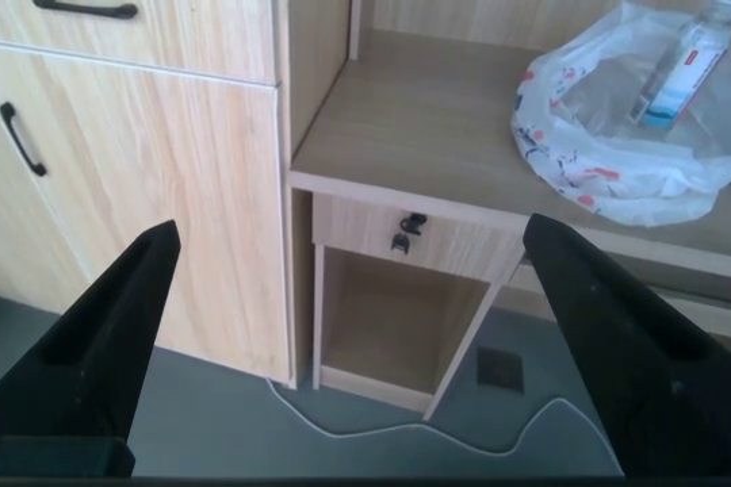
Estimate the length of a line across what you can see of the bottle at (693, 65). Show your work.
Physical span ≈ 5.5 cm
Endpoints: (668, 47), (707, 76)
Span in the image = √((707 − 668)² + (76 − 47)²) = 49 px
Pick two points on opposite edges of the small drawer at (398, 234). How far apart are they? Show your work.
Physical span ≈ 28.6 cm
Endpoints: (314, 215), (519, 261)
Span in the image = √((519 − 314)² + (261 − 215)²) = 210 px
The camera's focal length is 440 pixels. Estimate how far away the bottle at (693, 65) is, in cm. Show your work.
Depth = focal length × physical span / span in the image = 440 × 5.5 / 49 = 49.4 cm
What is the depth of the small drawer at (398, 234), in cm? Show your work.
Depth = focal length × physical span / span in the image = 440 × 28.6 / 210 = 59.9 cm
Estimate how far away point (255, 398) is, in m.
1.07
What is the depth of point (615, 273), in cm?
9.9
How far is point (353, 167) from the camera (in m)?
0.58
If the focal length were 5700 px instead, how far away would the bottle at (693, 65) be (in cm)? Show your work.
Depth = focal length × physical span / span in the image = 5700 × 5.5 / 49 = 639.8 cm
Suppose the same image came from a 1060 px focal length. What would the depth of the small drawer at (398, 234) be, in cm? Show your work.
Depth = focal length × physical span / span in the image = 1060 × 28.6 / 210 = 144.4 cm
